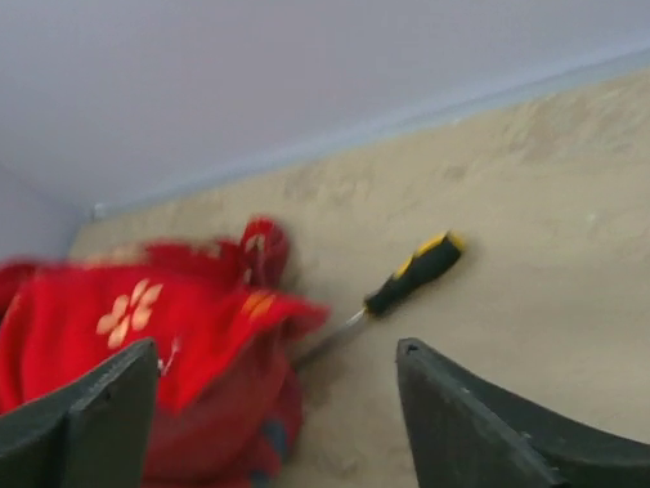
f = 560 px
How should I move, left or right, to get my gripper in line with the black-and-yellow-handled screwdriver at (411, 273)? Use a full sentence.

Compared with the jaws, the black-and-yellow-handled screwdriver at (411, 273) is off to the right.

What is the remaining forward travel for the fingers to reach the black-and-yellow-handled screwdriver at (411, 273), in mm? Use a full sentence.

Along the gripper's pointing direction, the black-and-yellow-handled screwdriver at (411, 273) lies ahead of the fingertips by 229 mm.

